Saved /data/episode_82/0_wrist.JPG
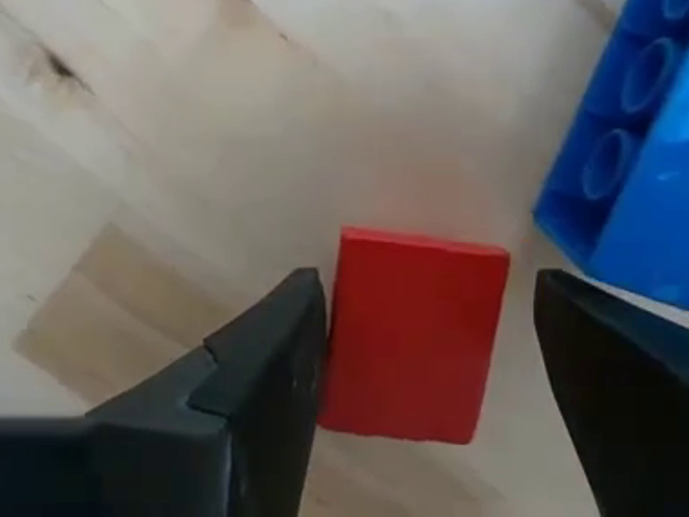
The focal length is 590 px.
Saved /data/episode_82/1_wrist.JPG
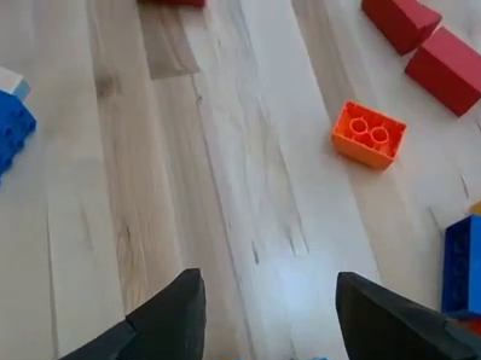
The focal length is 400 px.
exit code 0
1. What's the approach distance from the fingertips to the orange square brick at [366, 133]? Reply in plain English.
19.3 centimeters or so.
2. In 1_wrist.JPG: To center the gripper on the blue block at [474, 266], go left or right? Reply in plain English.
Right for the blue block at [474, 266].
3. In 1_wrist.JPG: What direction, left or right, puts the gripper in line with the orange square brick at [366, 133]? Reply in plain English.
Hmm, right.
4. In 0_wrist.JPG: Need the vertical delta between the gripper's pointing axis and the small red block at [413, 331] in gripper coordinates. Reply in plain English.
I'd say 0.6 centimeters down.
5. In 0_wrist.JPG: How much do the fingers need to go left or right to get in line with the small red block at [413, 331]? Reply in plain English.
Around 0.5 centimeters to the left.
